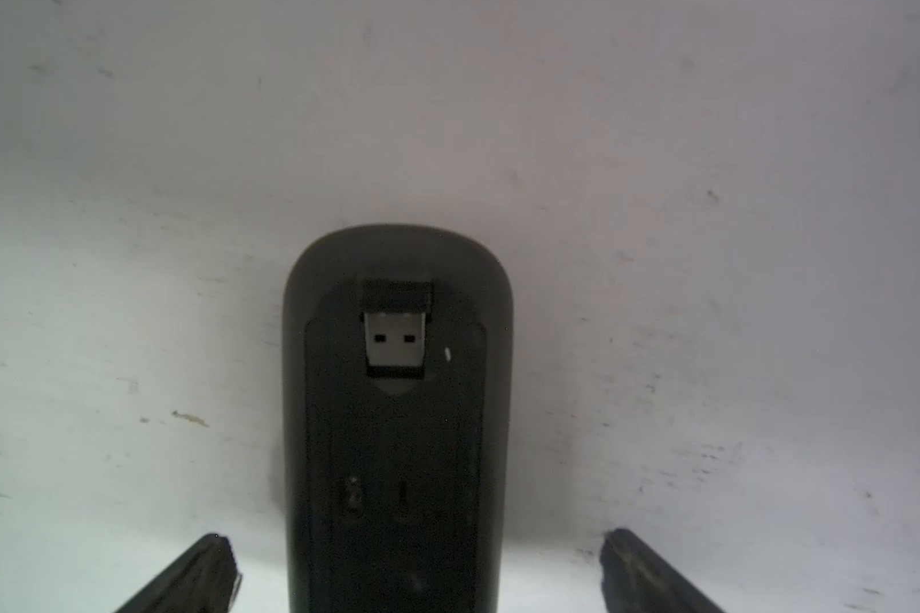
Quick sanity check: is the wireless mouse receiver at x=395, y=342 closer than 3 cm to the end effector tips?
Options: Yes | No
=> No
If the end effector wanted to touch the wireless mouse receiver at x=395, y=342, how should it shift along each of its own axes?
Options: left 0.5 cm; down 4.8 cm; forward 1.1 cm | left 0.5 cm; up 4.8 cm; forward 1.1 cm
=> left 0.5 cm; up 4.8 cm; forward 1.1 cm
